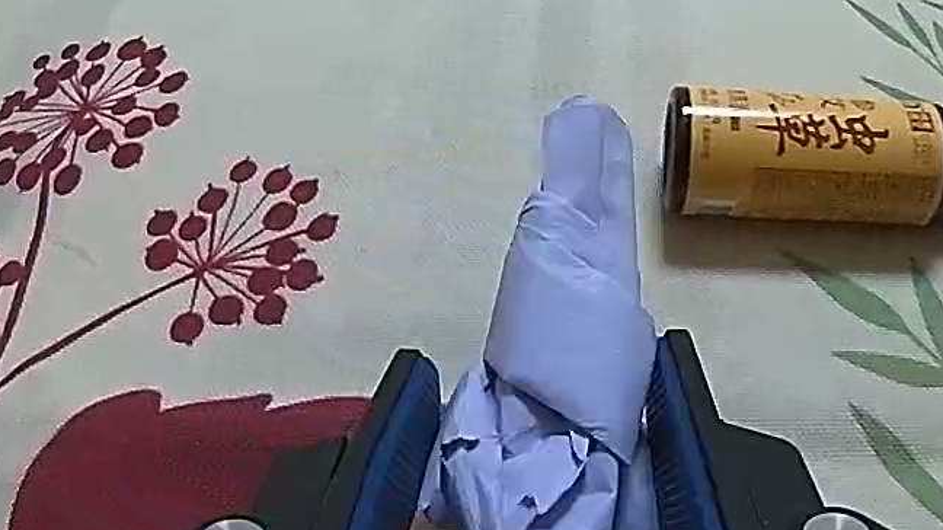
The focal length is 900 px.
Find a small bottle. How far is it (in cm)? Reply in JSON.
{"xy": [741, 153], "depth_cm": 15.1}
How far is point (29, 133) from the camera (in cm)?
19.0
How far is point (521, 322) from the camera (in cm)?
11.0
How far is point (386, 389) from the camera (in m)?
0.103
